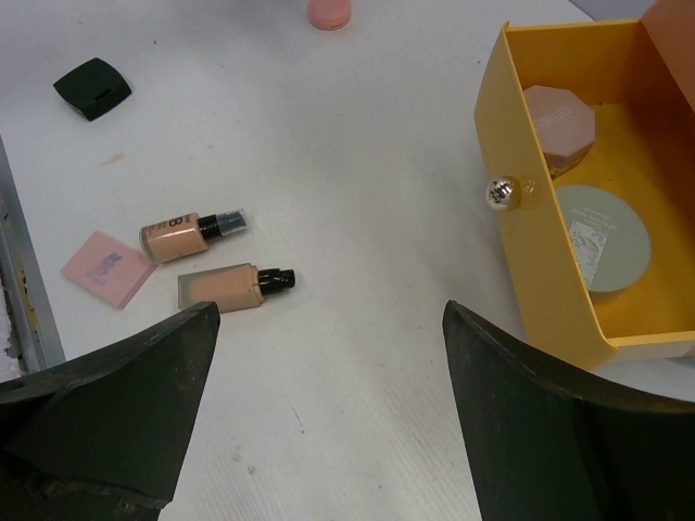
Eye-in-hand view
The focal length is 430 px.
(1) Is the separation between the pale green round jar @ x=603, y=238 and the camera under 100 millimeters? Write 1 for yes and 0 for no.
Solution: 0
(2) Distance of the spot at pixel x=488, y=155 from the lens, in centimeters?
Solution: 30.8 centimeters
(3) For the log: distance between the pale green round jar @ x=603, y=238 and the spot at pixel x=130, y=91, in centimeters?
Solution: 51.8 centimeters
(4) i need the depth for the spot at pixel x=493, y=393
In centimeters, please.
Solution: 10.2 centimeters
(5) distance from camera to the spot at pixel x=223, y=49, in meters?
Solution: 0.532 meters
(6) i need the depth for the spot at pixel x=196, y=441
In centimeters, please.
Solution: 34.1 centimeters
